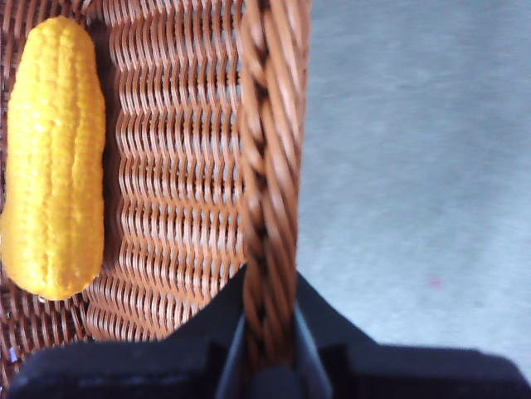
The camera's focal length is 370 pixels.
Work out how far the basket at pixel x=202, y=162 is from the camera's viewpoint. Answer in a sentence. The camera sees the basket at pixel x=202, y=162 at a depth of 18.0 cm.
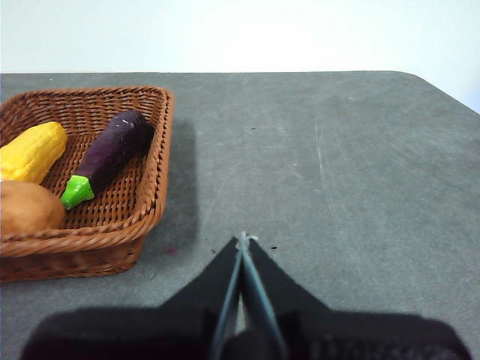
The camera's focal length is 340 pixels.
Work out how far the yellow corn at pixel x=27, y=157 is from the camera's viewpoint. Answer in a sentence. The camera sees the yellow corn at pixel x=27, y=157 at a depth of 32.1 cm.
